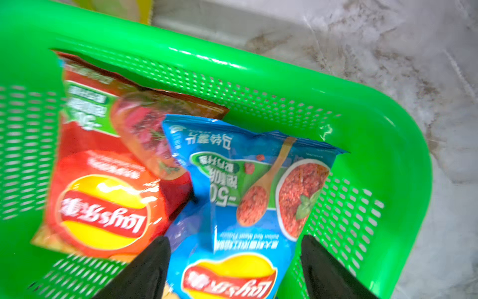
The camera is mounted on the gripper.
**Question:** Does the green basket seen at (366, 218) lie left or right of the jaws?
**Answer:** My answer: right.

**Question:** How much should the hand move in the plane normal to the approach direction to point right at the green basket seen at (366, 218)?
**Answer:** Move 110 millimetres to the right and 25 millimetres down.

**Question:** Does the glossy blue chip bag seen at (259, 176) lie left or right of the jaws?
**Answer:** My answer: right.

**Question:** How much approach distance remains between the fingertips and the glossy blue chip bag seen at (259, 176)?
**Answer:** About 47 millimetres, forward only.

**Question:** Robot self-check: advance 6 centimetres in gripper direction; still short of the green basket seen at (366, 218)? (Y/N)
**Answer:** N

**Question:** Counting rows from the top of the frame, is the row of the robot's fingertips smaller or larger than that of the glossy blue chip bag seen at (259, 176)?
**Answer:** The row number is larger for the robot's fingertips.

